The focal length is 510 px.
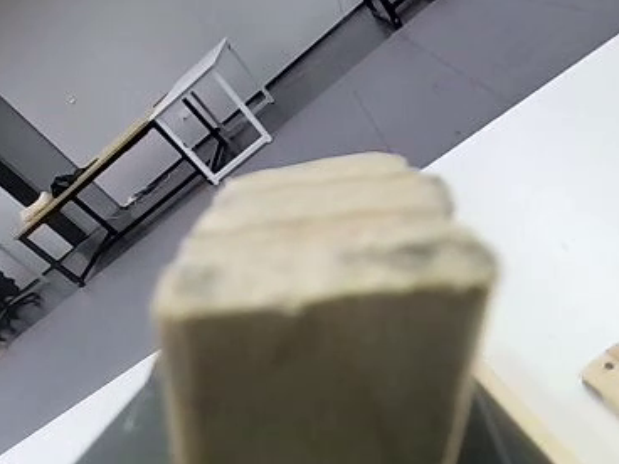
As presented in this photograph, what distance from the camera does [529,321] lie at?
0.985 feet

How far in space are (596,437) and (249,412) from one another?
24.0cm

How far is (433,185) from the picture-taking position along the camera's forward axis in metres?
0.07

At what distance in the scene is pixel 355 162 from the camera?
0.09 metres

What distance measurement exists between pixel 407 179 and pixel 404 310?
0.03m

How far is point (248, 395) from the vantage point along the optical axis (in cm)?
5.3

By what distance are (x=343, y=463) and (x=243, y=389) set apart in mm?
15

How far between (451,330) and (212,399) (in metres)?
0.03

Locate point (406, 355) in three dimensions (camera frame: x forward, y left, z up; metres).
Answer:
(0.053, -0.010, -0.013)

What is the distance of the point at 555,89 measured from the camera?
46.3 cm

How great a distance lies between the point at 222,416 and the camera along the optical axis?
0.175 feet

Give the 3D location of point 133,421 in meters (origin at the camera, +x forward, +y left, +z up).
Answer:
(0.073, 0.025, -0.027)

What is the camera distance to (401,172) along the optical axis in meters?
0.08

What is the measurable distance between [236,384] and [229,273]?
12 millimetres

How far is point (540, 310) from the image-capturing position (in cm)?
30.1

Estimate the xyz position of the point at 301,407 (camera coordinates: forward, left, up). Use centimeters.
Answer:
(5.4, 0.1, -1.9)

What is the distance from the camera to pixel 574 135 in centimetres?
40.0
